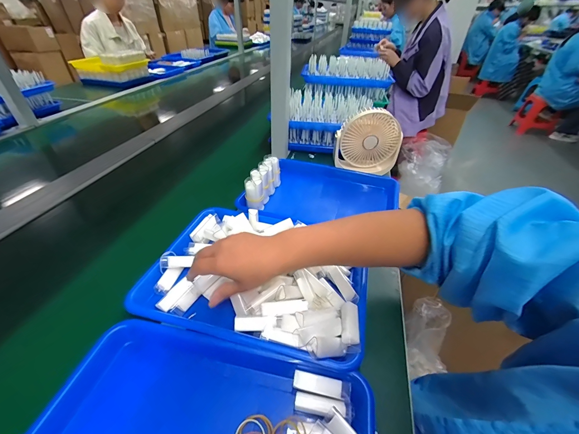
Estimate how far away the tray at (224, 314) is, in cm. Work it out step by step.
Edge pixels: (125, 295), (362, 363)
True size ≈ 38.9 cm
Apparent size = sqrt((362 - 125)^2 + (363 - 295)^2) = 247 px
Focal length ≈ 270 px
Depth = focal length * true size / apparent size = 270 * 38.9 / 247 = 42.5 cm
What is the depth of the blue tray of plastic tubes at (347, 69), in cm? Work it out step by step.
Edge pixels: (301, 72), (392, 78)
True size ≈ 33.2 cm
Apparent size = sqrt((392 - 301)^2 + (78 - 72)^2) = 91 px
Depth = focal length * true size / apparent size = 270 * 33.2 / 91 = 98.5 cm
